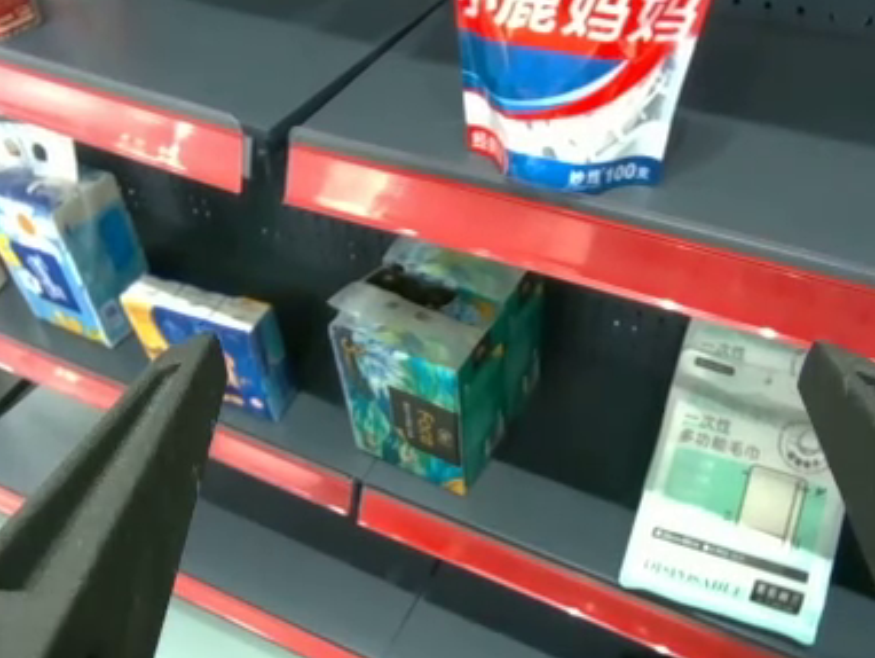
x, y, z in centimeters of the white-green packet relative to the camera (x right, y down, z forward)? (24.8, 8.1, 66.5)
